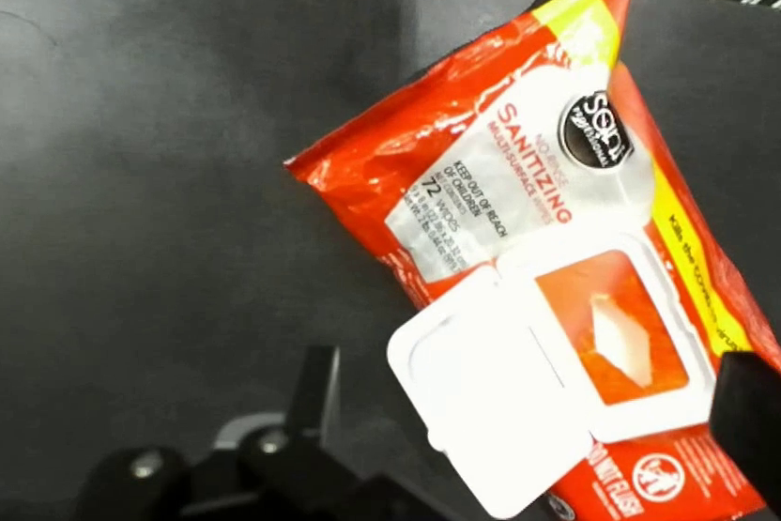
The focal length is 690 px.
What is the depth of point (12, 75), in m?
0.300
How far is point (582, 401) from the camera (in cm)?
32.3
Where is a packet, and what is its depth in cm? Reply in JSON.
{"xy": [498, 178], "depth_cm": 28.7}
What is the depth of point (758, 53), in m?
0.333
